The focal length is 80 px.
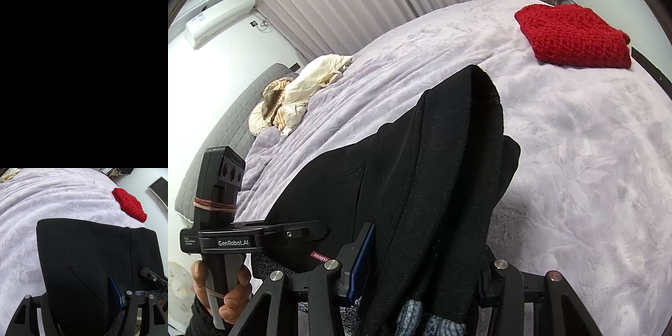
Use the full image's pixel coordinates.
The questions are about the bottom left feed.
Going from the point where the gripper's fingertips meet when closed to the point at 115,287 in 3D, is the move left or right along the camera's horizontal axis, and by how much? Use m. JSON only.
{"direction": "right", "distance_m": 0.028}

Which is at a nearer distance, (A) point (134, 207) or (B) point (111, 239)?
(B) point (111, 239)

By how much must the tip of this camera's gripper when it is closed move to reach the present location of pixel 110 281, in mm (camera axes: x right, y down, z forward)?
(28, 0, -28)

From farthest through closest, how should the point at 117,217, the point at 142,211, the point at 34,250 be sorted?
the point at 142,211 > the point at 117,217 > the point at 34,250

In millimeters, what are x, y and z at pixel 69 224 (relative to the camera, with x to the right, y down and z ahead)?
(-22, -40, 110)

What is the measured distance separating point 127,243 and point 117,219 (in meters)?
0.217

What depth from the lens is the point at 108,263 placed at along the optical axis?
0.116m

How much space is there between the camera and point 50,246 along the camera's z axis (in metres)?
0.086

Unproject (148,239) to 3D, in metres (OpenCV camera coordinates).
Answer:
(0.149, -0.031, 0.138)

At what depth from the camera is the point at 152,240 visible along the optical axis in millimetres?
138

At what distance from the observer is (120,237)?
5.42 inches

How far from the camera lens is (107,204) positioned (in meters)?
0.310

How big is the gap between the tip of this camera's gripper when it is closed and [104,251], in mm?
48

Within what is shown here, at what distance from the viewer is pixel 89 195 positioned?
0.959 feet

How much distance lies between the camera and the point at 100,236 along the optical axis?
124mm

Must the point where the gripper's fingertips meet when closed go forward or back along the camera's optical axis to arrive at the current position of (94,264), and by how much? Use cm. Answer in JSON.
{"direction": "back", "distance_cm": 2.9}

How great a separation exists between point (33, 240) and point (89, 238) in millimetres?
143

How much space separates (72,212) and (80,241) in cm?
17.7

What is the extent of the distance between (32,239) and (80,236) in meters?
0.137

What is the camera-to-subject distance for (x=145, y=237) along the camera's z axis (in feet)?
0.461

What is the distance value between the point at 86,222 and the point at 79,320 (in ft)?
0.435

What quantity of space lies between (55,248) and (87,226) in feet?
0.203

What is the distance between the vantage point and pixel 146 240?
0.458ft

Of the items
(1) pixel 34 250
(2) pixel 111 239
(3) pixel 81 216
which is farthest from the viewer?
(3) pixel 81 216

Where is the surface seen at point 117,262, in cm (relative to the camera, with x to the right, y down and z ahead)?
(5.6, 1.7, 12.5)

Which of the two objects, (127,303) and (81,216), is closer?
(127,303)

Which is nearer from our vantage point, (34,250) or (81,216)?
(34,250)
